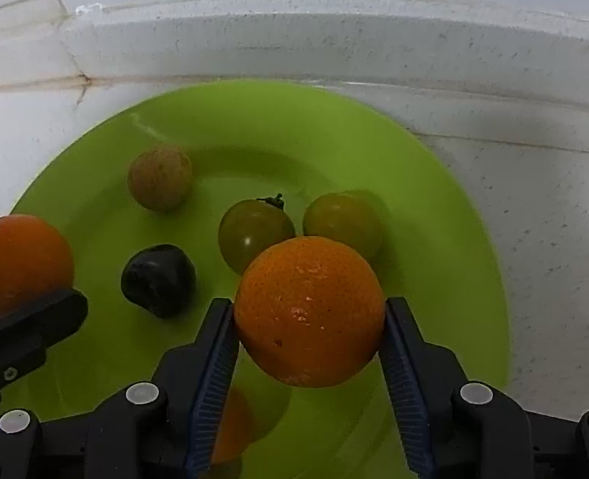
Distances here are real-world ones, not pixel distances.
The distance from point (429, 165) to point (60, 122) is 20.9 centimeters.
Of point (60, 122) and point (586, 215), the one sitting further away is point (60, 122).
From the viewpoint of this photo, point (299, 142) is 17.9 centimeters away.
